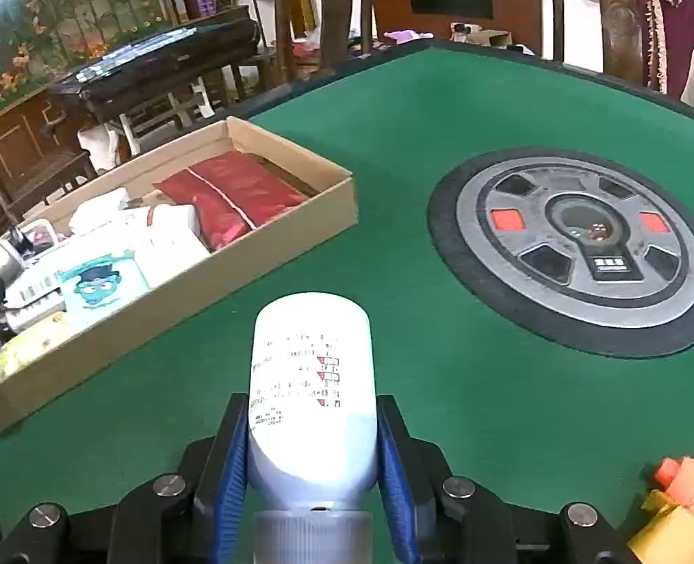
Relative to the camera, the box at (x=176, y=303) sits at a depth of nine inches.
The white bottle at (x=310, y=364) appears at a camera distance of four inches.
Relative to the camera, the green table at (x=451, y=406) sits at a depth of seven inches.
